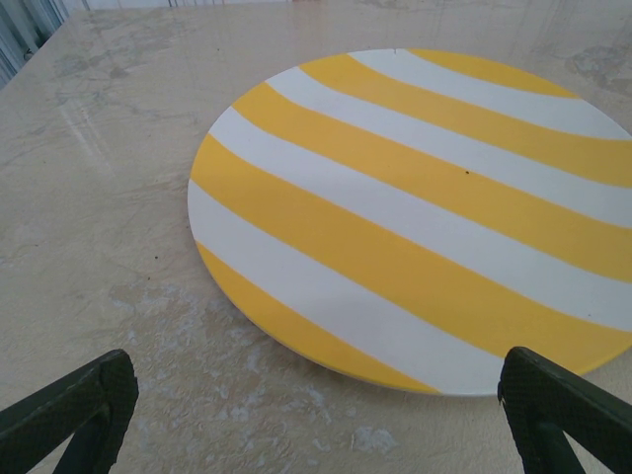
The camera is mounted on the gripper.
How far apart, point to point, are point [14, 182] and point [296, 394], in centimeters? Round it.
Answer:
22 cm.
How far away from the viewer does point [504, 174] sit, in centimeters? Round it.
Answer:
22 cm.
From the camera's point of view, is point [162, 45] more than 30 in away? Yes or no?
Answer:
No.
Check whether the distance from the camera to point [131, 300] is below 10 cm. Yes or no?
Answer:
No.
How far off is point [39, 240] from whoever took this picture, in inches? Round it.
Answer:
8 in.
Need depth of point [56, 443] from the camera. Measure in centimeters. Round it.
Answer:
7 cm.
